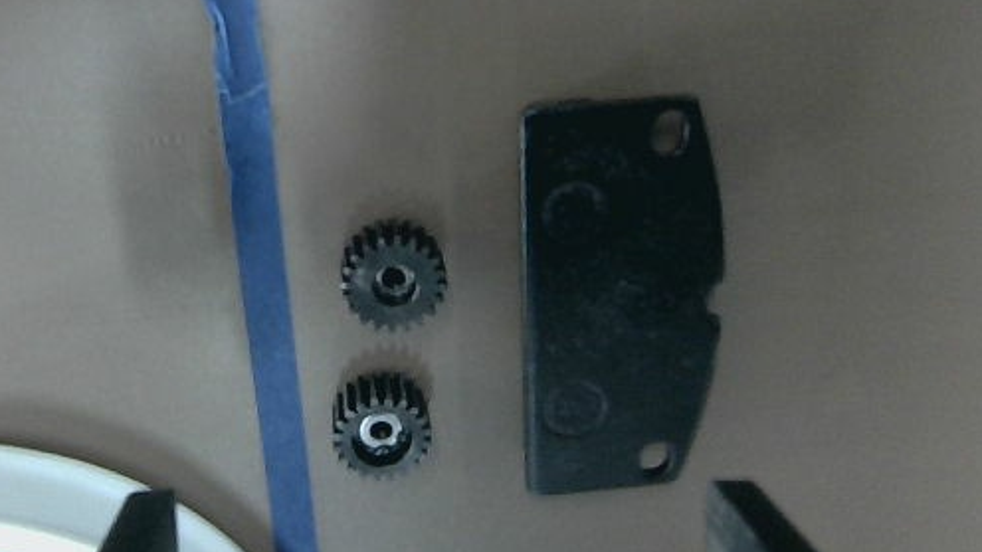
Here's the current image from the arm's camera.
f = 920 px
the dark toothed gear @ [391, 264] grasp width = 2.1 centimetres.
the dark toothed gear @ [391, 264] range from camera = 18.4 centimetres.
